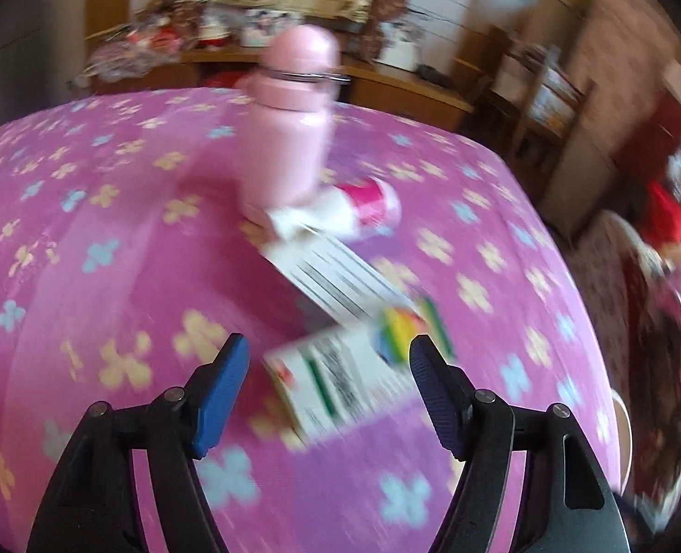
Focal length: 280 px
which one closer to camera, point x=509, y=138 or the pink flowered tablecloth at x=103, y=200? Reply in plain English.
The pink flowered tablecloth at x=103, y=200 is nearer.
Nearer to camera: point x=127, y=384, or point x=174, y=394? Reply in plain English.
The nearer one is point x=174, y=394.
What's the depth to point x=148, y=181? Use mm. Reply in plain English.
246 mm or so.
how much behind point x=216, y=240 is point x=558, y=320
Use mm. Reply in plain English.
About 49 mm.
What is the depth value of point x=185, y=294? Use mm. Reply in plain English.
I'd estimate 188 mm.
